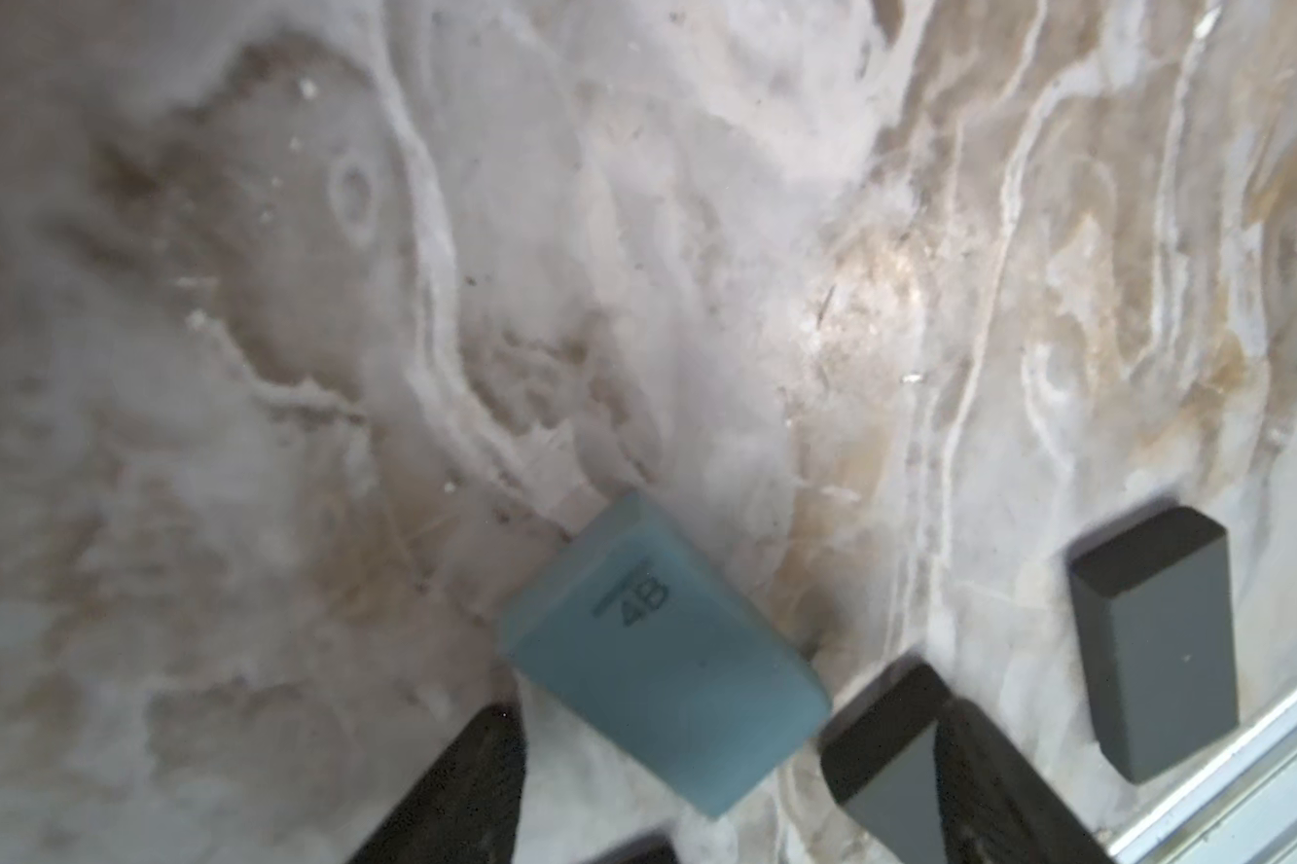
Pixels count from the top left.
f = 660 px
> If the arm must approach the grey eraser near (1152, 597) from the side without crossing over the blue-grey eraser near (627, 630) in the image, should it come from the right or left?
Right
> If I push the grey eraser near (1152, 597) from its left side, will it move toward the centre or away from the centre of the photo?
Away from the centre
